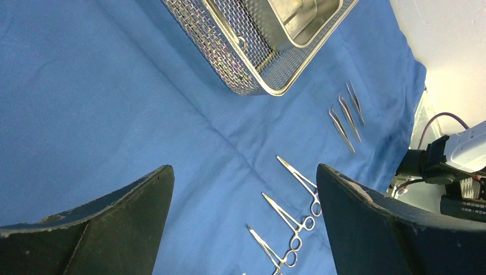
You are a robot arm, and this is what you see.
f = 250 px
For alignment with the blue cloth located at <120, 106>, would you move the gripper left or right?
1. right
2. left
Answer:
2
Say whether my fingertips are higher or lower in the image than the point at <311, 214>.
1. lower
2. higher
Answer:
2
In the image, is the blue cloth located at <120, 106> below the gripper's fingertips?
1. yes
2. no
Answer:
2
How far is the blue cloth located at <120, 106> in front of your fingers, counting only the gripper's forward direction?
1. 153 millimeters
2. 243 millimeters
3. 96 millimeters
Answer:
3
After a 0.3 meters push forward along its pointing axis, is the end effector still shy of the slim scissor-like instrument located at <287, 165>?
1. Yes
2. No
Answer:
2
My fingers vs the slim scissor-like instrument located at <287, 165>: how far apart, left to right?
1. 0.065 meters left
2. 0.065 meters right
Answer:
2
